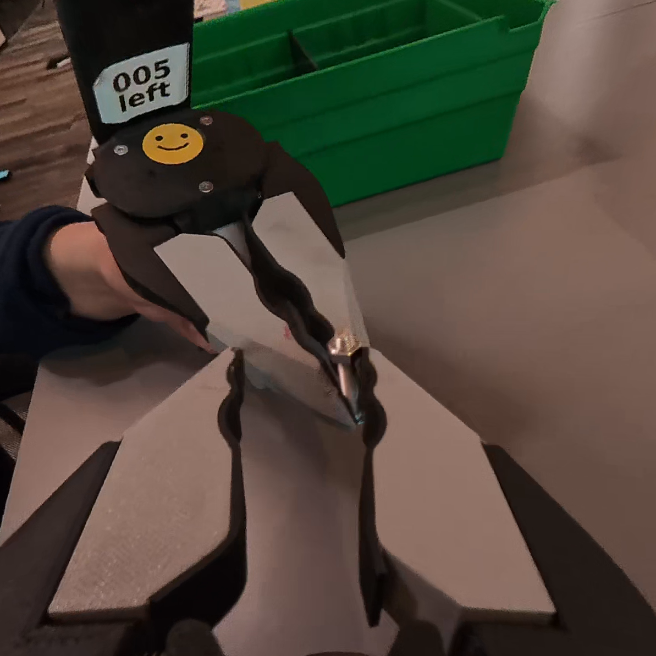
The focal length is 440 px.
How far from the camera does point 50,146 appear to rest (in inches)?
112.36

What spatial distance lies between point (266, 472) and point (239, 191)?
0.14 m

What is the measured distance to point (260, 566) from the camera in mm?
189

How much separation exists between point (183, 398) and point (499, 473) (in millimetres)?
72

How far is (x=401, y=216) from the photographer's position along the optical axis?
1.216 ft

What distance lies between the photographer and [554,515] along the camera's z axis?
75 mm

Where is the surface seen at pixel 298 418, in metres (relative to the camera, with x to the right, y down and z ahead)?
(-0.017, 0.053, 0.246)

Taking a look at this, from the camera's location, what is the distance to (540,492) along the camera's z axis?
0.266 ft

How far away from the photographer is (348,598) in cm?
17.4

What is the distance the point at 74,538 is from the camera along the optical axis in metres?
0.07

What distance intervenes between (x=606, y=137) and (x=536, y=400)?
0.922ft

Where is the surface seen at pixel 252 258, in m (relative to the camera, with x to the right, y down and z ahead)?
(-0.033, -0.028, 0.194)

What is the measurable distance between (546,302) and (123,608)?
0.28m

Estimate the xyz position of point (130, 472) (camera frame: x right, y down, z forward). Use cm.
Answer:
(-3.8, 2.8, 8.0)

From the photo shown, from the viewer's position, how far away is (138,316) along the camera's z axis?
0.33 metres

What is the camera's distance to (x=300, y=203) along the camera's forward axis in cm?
19.6
